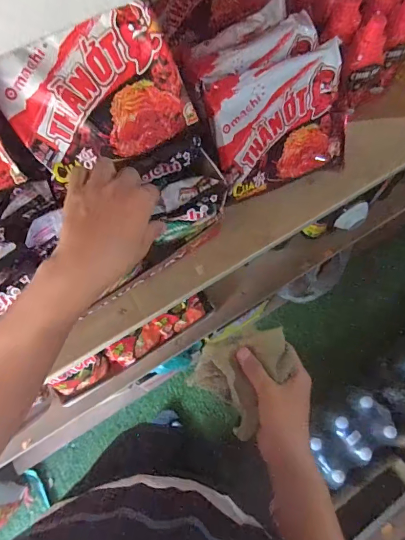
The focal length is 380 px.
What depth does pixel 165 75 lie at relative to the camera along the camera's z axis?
0.396 meters

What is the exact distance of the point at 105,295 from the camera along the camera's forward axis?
445 millimetres

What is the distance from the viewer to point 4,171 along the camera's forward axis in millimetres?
390

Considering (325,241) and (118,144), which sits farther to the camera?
(325,241)

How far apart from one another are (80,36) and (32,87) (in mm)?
69

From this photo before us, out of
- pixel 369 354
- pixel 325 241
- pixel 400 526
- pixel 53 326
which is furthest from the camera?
pixel 369 354

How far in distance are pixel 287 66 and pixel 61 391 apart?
2.425 ft

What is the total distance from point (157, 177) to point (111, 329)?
20.2 cm

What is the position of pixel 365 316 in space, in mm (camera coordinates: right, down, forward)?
(537, 152, 1254)

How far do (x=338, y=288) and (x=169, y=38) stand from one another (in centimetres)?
100.5

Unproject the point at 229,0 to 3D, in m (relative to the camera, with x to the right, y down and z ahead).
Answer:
(0.038, -0.368, 0.518)

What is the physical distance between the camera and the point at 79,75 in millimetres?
384

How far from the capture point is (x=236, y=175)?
495 millimetres

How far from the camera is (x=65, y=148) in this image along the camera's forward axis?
1.328 feet

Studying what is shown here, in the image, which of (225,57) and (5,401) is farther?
(225,57)

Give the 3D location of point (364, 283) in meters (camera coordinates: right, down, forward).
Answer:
(0.536, 0.046, 1.258)

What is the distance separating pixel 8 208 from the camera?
0.416 m

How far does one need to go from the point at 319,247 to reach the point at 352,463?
548mm

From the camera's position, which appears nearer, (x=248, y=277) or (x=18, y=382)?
(x=18, y=382)

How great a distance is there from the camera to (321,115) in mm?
496

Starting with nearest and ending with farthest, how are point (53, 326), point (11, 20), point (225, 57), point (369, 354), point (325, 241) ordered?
point (11, 20) → point (53, 326) → point (225, 57) → point (325, 241) → point (369, 354)

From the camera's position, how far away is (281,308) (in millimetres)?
1340

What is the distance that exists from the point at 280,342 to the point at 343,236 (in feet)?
1.952
